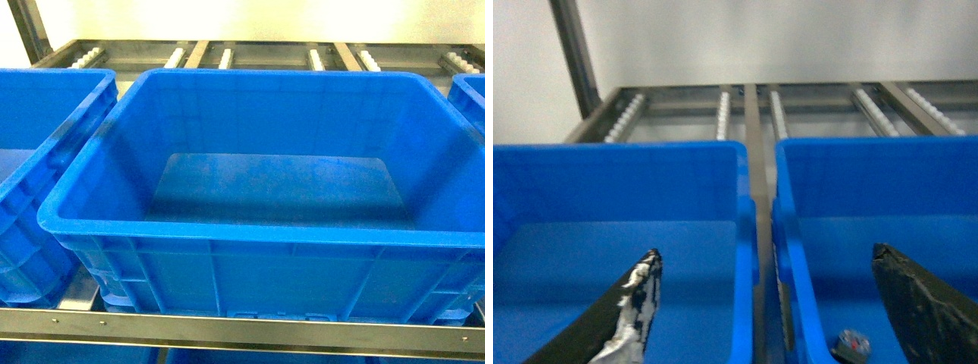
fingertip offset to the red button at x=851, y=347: 11.7 centimetres to the right, 26.7 centimetres down, 13.8 centimetres forward
